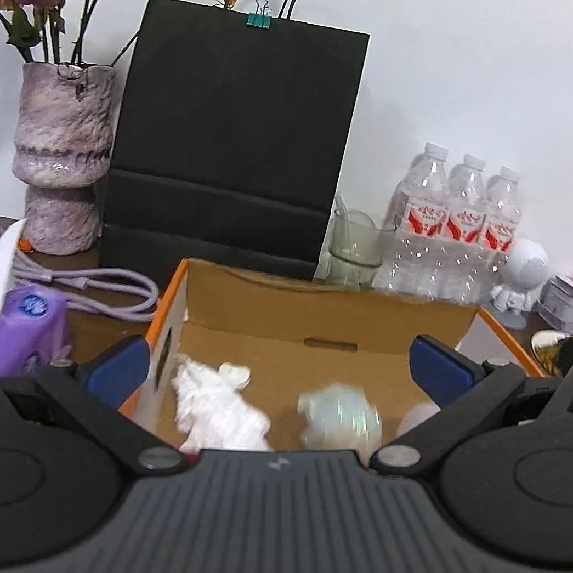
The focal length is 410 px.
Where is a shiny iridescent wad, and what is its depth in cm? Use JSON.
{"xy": [340, 419], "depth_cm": 25.7}
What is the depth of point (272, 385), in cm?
34.9
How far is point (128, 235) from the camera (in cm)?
44.8
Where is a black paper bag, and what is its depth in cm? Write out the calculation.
Location: (228, 145)
Edge pixels: (117, 131), (339, 175)
Span in the image = sqrt((339 - 117)^2 + (175 - 131)^2) = 226 px
Physical span: about 24.9 cm
Distance from the camera = focal length * physical span / span in the image = 410 * 24.9 / 226 = 45.2 cm
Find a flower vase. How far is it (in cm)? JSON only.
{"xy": [63, 161], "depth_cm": 42.7}
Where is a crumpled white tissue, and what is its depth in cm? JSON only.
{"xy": [220, 410], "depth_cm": 26.3}
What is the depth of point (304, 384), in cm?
35.9
